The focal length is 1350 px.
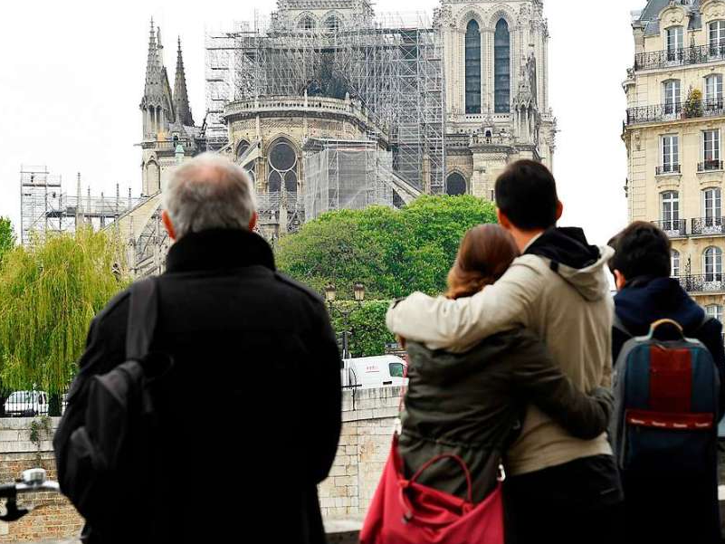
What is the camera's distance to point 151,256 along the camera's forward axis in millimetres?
66383

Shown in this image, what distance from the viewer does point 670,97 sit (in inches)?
1652

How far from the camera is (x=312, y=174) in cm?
7424

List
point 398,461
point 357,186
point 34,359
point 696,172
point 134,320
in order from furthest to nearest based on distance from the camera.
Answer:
point 357,186 > point 696,172 > point 34,359 > point 398,461 > point 134,320

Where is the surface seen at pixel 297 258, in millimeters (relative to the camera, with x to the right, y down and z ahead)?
(-2797, -583, 58240)

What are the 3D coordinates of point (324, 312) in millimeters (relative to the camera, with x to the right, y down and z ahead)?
(-100, 107, 3575)

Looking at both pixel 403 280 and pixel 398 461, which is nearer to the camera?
pixel 398 461

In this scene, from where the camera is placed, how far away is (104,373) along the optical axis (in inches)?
132

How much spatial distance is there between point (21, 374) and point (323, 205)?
140 ft

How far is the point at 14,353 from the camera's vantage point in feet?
104

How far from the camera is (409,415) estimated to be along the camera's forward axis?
3.93 meters

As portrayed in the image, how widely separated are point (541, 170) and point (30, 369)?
93.1 ft

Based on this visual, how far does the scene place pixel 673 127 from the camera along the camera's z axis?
41.6 m

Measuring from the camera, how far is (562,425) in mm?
3973

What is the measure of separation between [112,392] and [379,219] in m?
58.3

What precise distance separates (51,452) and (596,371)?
21.0 meters

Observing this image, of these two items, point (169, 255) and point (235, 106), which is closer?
point (169, 255)

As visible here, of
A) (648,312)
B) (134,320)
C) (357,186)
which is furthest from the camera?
(357,186)

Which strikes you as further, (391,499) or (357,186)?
(357,186)

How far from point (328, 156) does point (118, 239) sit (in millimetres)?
37775

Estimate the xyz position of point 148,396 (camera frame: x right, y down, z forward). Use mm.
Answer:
(-505, 296, 3214)

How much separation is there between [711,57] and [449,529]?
4011 centimetres

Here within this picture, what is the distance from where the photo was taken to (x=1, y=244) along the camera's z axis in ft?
144
